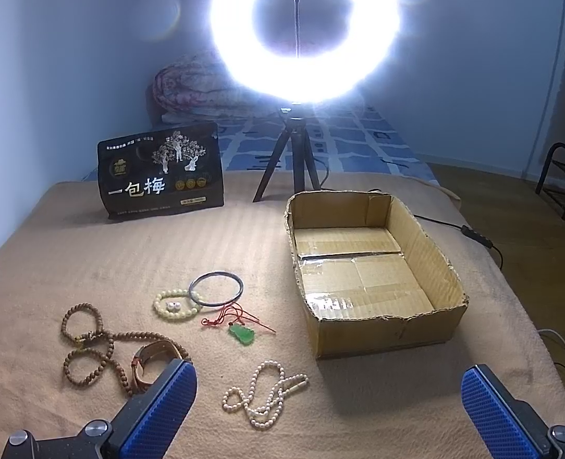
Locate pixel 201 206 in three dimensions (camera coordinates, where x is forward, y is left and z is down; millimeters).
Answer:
(587, 152, -46)

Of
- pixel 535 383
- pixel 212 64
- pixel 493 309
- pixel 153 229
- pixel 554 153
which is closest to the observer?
pixel 535 383

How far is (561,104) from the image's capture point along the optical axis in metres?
1.40

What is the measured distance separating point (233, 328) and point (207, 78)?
111.3 cm

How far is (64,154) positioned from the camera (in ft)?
2.45

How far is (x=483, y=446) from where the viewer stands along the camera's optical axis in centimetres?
20.3

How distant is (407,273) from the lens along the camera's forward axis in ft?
1.37

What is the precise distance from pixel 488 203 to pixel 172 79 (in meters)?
1.56

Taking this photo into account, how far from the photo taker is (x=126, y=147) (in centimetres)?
52.9

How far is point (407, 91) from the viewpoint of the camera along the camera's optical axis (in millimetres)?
1622

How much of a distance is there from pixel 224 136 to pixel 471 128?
4.960 ft

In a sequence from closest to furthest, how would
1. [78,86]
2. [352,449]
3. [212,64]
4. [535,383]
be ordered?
[352,449] → [535,383] → [78,86] → [212,64]

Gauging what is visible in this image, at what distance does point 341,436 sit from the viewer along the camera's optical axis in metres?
0.24

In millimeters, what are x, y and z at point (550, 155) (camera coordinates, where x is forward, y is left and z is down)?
(1369, -1538, -504)

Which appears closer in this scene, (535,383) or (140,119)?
(535,383)

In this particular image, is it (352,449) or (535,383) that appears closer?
(352,449)

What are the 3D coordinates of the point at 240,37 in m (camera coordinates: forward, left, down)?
(0.438, 0.076, -0.303)

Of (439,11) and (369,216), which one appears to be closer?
(369,216)

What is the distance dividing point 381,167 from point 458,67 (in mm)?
1270

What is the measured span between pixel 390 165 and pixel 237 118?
699mm

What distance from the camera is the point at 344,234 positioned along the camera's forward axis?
1.627 ft

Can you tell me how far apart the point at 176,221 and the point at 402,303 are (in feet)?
1.31

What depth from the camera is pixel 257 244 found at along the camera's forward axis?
48.8cm
